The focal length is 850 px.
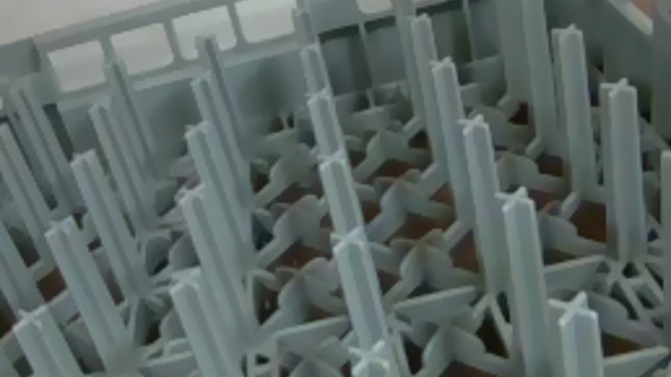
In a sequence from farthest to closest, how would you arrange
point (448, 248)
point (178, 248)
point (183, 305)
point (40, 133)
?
point (40, 133) → point (178, 248) → point (448, 248) → point (183, 305)

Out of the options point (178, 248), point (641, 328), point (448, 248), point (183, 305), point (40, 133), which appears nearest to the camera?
point (183, 305)

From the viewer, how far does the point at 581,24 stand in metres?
0.474

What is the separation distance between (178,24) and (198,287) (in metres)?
0.288

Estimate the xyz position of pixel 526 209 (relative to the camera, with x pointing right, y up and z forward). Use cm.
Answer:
(5.7, -0.6, 25.9)

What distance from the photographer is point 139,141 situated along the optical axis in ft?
1.609

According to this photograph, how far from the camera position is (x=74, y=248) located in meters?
0.314

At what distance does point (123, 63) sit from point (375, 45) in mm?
151

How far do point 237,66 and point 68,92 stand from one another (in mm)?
104

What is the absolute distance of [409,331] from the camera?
331 mm

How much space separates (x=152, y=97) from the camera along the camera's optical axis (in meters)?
0.506

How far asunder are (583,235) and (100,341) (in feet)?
0.680

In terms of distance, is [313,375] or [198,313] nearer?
[198,313]

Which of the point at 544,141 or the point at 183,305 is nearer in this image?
the point at 183,305

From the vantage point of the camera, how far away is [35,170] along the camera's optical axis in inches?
19.36

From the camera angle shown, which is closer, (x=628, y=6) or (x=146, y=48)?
(x=628, y=6)

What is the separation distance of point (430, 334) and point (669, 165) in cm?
11.4

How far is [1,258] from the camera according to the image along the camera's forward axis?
384 mm

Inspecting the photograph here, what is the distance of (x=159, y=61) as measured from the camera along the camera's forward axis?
1.688 ft

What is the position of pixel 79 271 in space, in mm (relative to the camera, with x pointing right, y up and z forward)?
(-98, -32, 320)

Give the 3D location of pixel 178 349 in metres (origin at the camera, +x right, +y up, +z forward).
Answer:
(-0.066, -0.067, 0.353)

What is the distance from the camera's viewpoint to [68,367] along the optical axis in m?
0.280

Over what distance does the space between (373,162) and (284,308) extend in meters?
0.118
